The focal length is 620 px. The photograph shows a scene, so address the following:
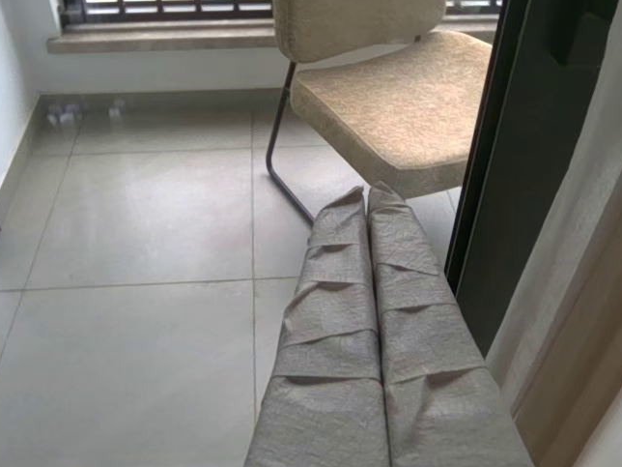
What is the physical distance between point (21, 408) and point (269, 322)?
0.571 metres

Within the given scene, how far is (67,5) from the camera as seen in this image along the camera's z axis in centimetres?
203.2

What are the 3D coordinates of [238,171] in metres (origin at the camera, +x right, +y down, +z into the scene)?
(-0.220, -0.190, 1.924)

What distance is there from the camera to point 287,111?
2.172 metres

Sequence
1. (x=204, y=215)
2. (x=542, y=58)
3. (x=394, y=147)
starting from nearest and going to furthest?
(x=542, y=58) → (x=394, y=147) → (x=204, y=215)

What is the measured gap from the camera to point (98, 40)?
6.578 feet

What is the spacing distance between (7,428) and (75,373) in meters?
0.174

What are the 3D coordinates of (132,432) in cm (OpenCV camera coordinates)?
(-36.7, 41.2, 129.2)

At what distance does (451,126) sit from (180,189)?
0.843m

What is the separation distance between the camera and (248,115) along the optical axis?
214.6cm

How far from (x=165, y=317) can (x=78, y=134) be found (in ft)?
2.830

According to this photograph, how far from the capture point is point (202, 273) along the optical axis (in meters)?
1.622

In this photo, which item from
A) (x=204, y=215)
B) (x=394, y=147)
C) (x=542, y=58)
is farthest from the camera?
(x=204, y=215)

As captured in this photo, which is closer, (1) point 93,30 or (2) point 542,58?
(2) point 542,58

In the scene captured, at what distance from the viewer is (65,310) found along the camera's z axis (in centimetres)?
152.9

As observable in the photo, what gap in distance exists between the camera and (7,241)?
5.566 ft

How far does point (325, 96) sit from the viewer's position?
5.081 ft

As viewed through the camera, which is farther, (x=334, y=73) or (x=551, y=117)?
(x=334, y=73)

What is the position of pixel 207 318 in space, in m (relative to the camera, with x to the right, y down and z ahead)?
(-0.248, 0.205, 1.514)

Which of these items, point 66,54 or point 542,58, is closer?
point 542,58

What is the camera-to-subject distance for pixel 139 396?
1.354 meters

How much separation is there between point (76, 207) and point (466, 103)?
1.116m

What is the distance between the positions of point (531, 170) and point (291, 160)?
1.454 metres
